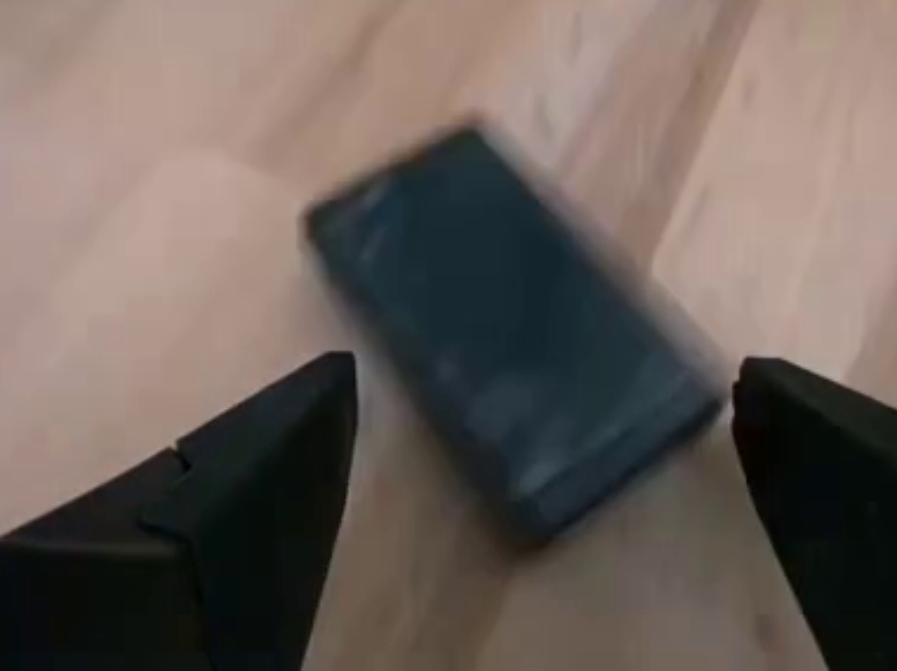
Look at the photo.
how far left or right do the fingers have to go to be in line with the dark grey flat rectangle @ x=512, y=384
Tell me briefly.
It's 0.5 cm left.

